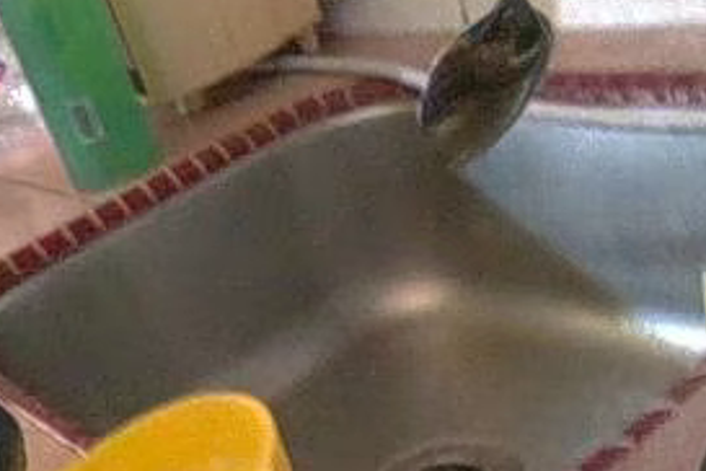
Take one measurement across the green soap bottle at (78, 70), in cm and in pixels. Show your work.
Physical span ≈ 5.8 cm
Edges: (33, 90), (124, 51)
Apparent span = √((124 − 33)² + (90 − 51)²) = 99 px
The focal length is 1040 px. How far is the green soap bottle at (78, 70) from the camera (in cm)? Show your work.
Depth = focal length × physical span ÷ apparent span = 1040 × 5.8 ÷ 99 = 60.9 cm
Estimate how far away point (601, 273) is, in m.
0.567
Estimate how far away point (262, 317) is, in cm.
66.7
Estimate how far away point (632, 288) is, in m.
0.556
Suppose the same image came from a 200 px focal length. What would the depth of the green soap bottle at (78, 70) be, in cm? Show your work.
Depth = focal length × physical span ÷ apparent span = 200 × 5.8 ÷ 99 = 11.7 cm
